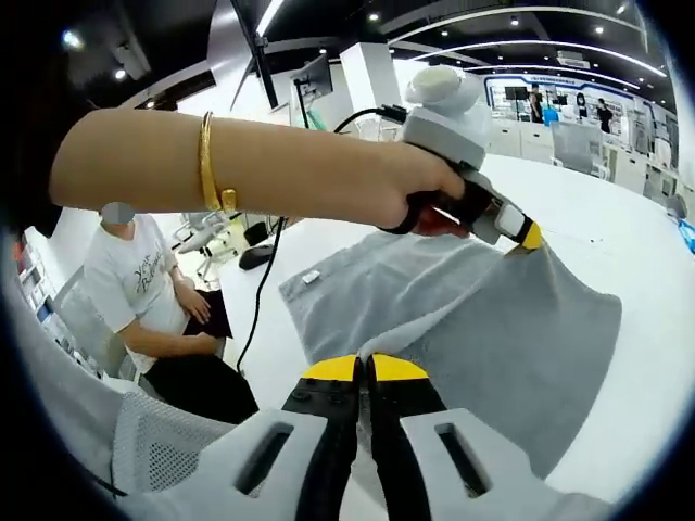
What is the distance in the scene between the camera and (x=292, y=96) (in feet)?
5.49

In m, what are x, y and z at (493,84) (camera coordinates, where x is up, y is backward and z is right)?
(4.597, -4.077, 3.666)

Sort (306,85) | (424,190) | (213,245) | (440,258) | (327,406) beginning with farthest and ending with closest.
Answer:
(213,245)
(306,85)
(440,258)
(424,190)
(327,406)

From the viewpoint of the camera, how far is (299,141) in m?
0.11

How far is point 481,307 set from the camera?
190mm

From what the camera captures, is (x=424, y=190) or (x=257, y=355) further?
(x=257, y=355)

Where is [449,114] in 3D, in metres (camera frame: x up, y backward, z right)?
(0.100, -0.132, 0.065)

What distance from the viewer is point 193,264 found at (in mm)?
2504

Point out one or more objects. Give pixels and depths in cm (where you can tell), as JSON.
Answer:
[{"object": "small white tag", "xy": [313, 278], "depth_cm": 41.2}, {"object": "towel", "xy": [490, 326]}, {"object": "white t-shirt", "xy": [136, 287]}, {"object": "gold bracelet", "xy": [206, 163]}]

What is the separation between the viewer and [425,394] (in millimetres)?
72

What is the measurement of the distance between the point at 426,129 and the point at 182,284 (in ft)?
2.85

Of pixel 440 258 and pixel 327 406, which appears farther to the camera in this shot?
pixel 440 258

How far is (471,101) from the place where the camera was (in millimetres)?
118

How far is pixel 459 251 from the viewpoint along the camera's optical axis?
15.01 inches

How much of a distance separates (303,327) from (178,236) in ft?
9.72

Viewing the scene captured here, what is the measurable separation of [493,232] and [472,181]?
0.05 m

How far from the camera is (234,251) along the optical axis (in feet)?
8.18

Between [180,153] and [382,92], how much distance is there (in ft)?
16.02
